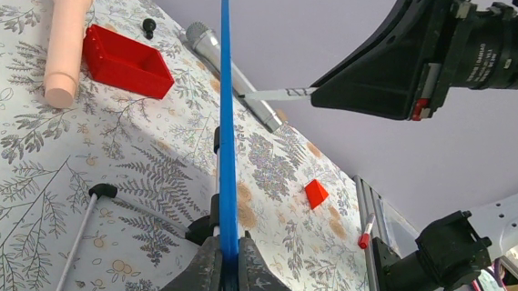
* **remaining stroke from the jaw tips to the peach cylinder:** 29.0cm.
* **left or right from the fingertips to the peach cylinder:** Left.
